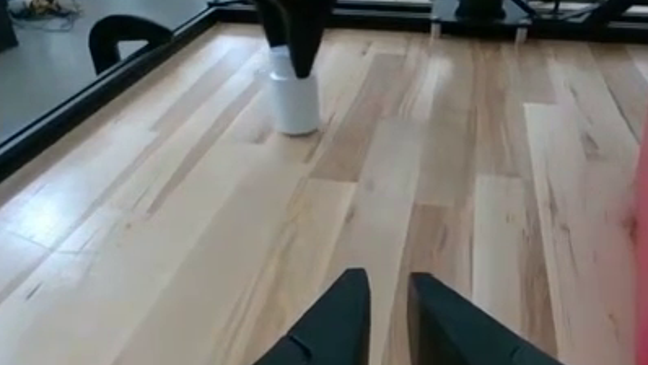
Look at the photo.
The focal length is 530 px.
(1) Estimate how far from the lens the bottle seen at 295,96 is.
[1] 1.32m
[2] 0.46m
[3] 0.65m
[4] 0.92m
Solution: [2] 0.46m
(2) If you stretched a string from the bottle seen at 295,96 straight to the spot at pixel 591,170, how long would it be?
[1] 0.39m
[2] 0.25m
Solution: [2] 0.25m
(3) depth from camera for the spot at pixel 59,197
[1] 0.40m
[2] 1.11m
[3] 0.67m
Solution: [1] 0.40m
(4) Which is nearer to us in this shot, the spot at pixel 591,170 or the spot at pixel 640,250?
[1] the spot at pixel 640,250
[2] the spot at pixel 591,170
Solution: [1] the spot at pixel 640,250
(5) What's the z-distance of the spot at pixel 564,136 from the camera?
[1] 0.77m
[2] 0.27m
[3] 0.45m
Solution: [3] 0.45m
